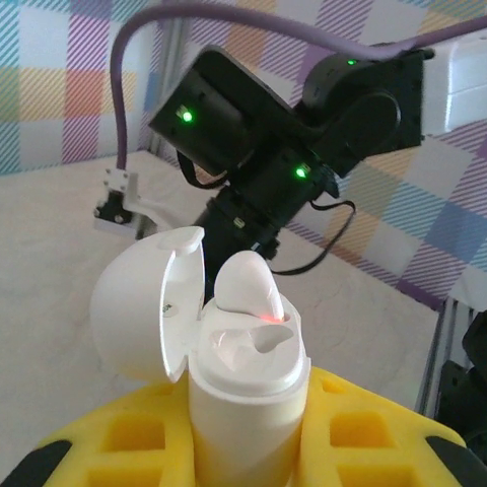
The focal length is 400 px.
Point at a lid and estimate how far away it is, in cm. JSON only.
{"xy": [148, 294], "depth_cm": 6.5}
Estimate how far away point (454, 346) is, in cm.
62.2
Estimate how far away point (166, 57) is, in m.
0.87
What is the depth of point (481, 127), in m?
0.65
